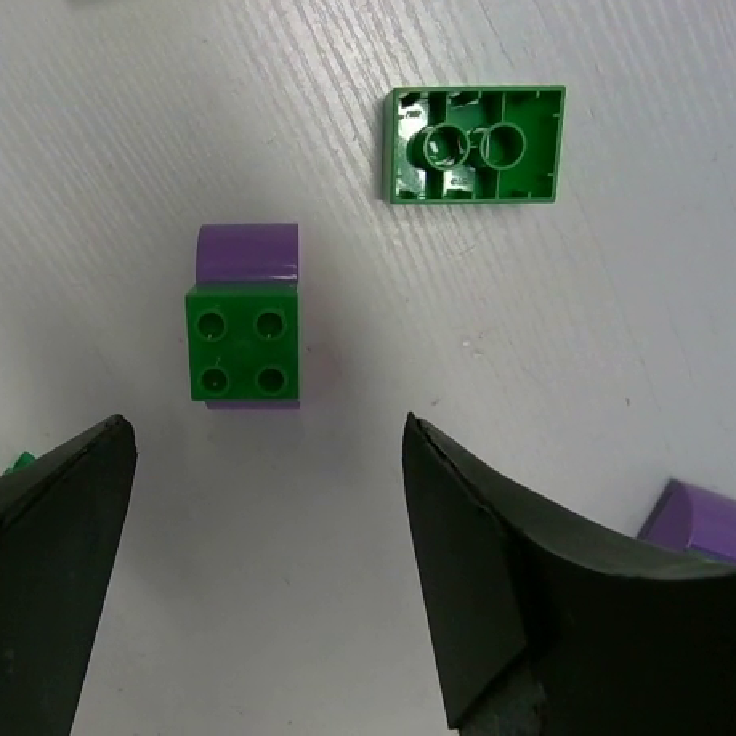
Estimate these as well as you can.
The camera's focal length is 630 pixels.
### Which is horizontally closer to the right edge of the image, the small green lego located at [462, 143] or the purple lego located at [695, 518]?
the purple lego

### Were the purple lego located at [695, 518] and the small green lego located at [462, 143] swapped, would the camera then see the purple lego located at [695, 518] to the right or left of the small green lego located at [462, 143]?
left

